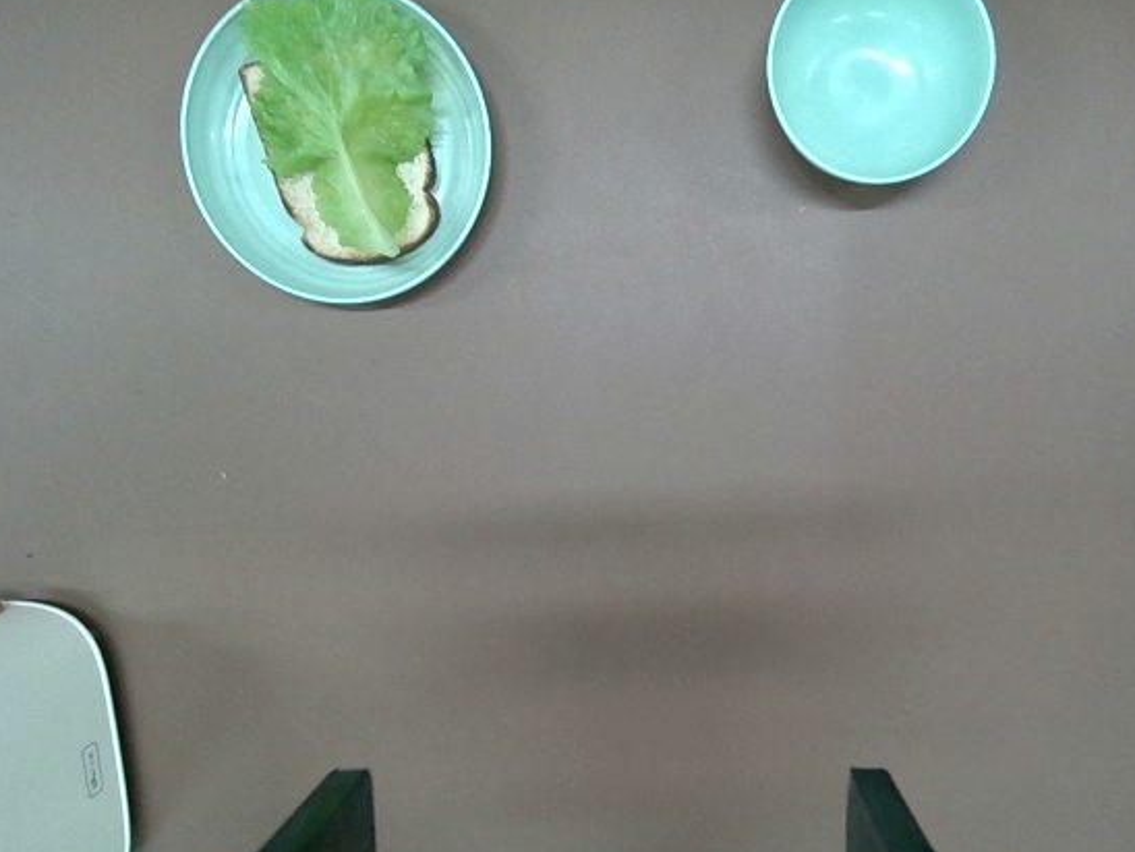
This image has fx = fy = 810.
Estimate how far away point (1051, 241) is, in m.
0.54
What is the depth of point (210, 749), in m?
0.61
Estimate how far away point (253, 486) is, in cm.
57.5
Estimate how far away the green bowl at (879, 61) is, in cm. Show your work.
True size ≈ 13.3 cm
Opposite edges: (769, 80), (993, 80)
Apparent size = 993 - 769 = 224 px
Depth = focal length · true size / apparent size = 810 · 13.3 / 224 = 48.1 cm
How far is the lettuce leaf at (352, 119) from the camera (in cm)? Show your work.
True size ≈ 11.0 cm
Opposite edges: (258, 134), (431, 108)
Apparent size = √((431 - 258)² + (134 - 108)²) = 175 px
Depth = focal length · true size / apparent size = 810 · 11.0 / 175 = 50.9 cm
